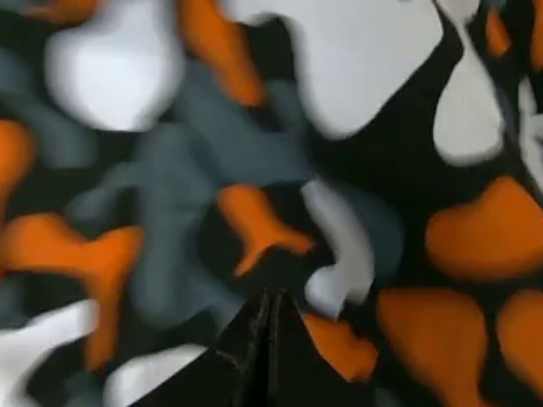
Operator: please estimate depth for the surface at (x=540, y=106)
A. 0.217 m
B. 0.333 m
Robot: A
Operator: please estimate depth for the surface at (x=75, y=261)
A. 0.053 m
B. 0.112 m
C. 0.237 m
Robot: C
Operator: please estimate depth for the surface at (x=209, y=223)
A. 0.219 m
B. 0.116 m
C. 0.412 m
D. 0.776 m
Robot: A
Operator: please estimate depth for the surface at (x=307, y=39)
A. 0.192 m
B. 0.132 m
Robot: A
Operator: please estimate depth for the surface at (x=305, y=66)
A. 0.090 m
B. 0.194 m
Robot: B
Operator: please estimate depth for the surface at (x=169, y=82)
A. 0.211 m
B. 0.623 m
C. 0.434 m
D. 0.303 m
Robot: A
